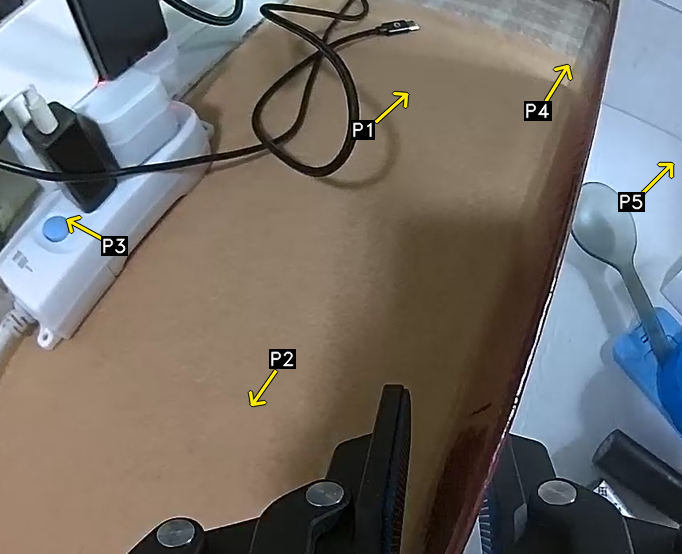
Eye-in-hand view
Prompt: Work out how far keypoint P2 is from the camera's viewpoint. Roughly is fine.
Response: The camera is 0.18 m from keypoint P2.

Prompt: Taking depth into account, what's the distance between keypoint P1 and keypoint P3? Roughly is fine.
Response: About 0.19 m, straight-line.

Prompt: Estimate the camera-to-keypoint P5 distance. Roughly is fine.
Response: The camera is 0.23 m from keypoint P5.

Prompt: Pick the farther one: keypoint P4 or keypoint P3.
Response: That would be keypoint P4.

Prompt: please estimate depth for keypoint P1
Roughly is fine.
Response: Looks like 0.26 m.

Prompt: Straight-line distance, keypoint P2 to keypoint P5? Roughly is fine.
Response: I get 0.25 m.

